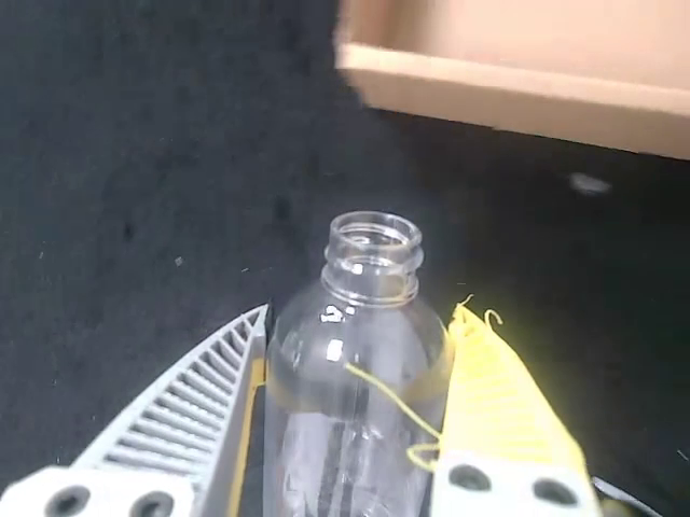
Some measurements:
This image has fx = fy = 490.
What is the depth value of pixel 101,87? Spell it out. ten inches
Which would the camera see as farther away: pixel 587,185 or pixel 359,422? pixel 587,185
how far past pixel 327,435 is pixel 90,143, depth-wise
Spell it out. five inches
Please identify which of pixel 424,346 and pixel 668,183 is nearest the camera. pixel 424,346
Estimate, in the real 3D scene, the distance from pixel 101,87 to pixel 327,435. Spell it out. eight inches
